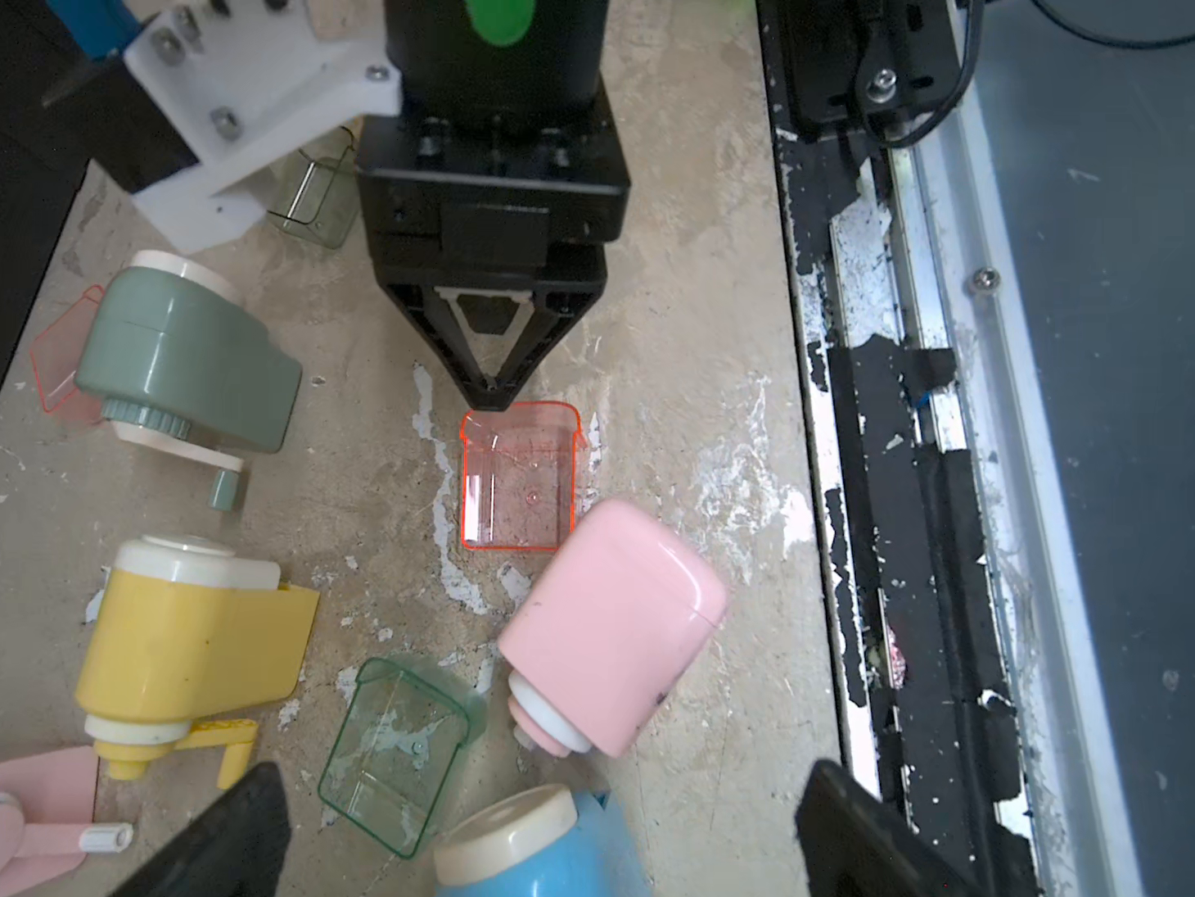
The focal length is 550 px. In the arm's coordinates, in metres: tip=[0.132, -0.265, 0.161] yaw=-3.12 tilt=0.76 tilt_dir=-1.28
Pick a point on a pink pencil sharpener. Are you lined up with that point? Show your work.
Pink pencil sharpener: pixel (613, 626)
Where the gripper would land if it went straight down: (612, 727)
Gap right in the image ~ 0.002 m
Gap up in the image ~ 0.028 m
Image right, in the arm's axes = (cos(yaw), sin(yaw)) = (cos(-3.12), sin(-3.12)) = (-1.000, -0.022)
Image up, in the arm's axes = (-sin(yaw), cos(yaw)) = (0.022, -1.000)
Move = gap right * image right + gap up * image up = 0.002 * (-1.000, -0.022) + 0.028 * (0.022, -1.000) = (-0.001, -0.028) m
Goal = tip + move = (0.132, -0.265) + (-0.001, -0.028) = (0.131, -0.293) m
Distance to move = sqrt((-0.001)**2 + (-0.028)**2) = 0.028 m
Lined up (within 0.02 m)? 0.028 >= 0.02, so no
